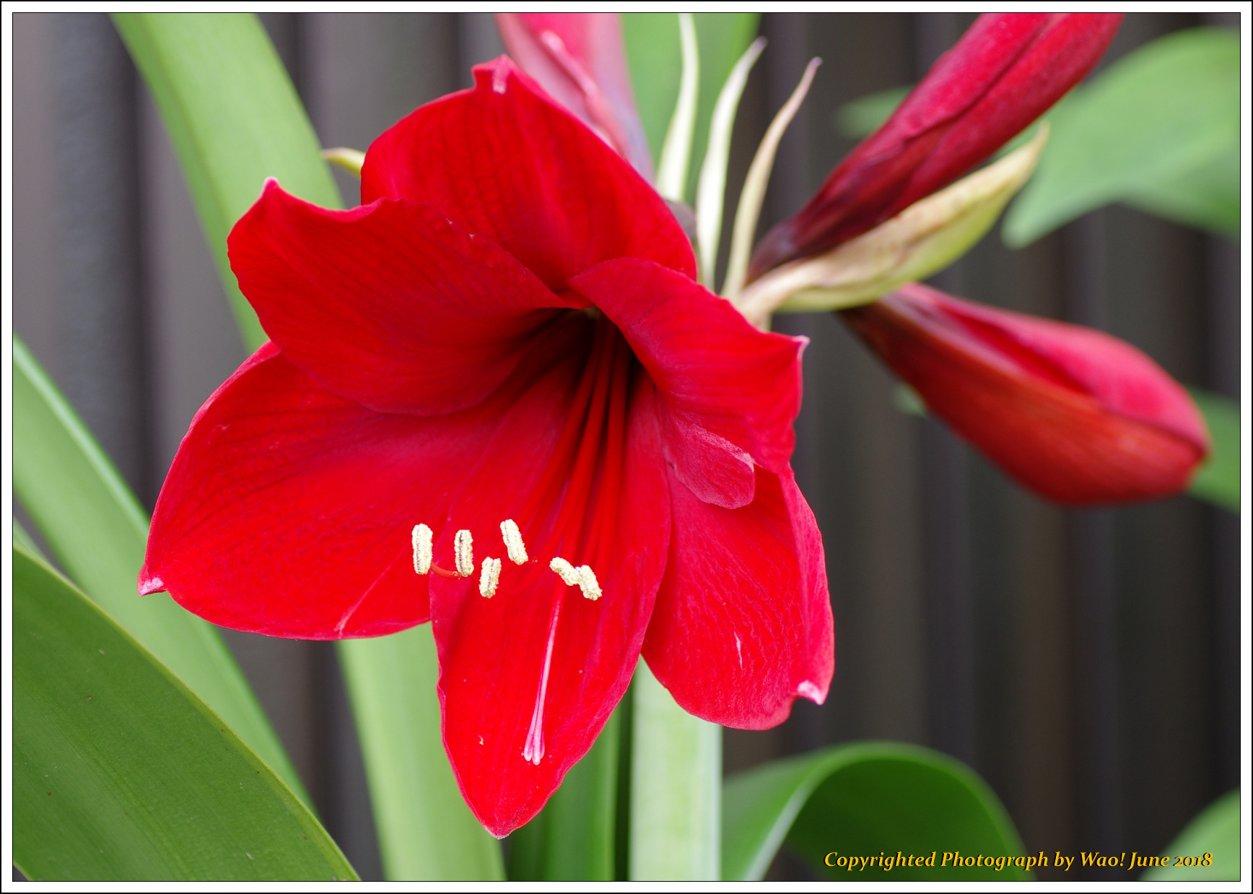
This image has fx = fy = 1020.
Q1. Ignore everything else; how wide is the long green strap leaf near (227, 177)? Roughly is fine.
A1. 39 mm.

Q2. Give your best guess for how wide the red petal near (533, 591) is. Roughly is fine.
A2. 38 mm.

